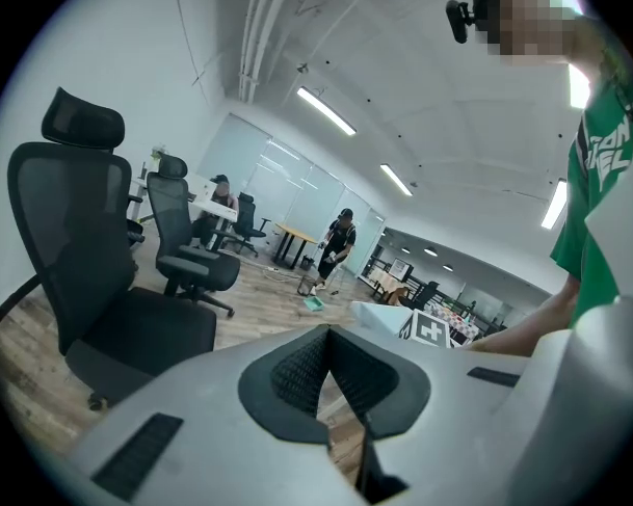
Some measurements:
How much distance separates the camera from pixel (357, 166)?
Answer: approx. 392.6 cm
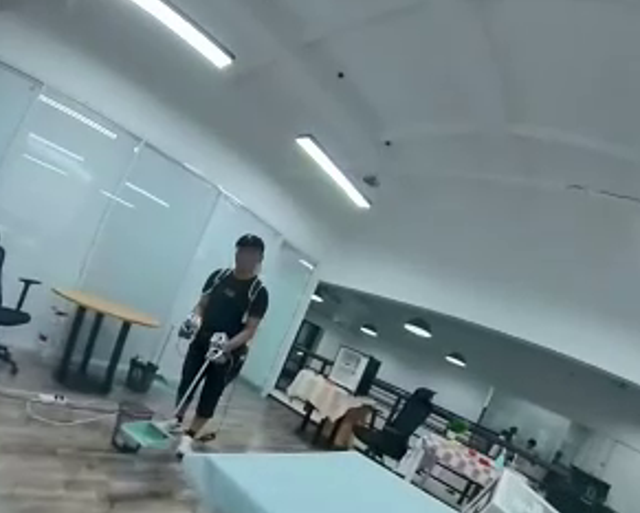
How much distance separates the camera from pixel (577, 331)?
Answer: approx. 318.2 cm
